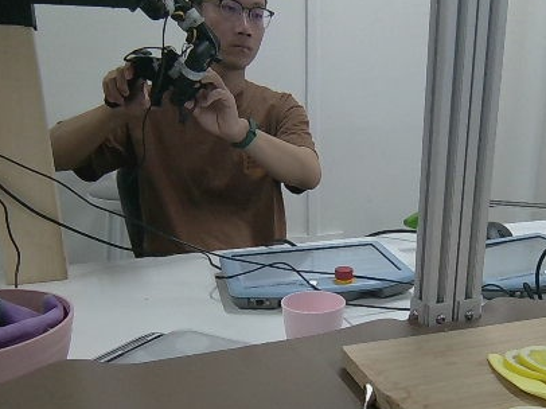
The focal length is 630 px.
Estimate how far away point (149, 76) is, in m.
1.13
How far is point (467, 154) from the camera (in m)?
0.56
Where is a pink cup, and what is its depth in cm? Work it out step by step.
Location: (309, 311)
Opposite edges: (282, 317), (344, 307)
Size in the image = √((344 - 282)² + (317 - 307)²) = 63 px
Physical size ≈ 7.1 cm
Distance = focal length · physical size / size in the image = 630 · 7.1 / 63 = 71.0 cm
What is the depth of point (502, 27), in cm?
53.8
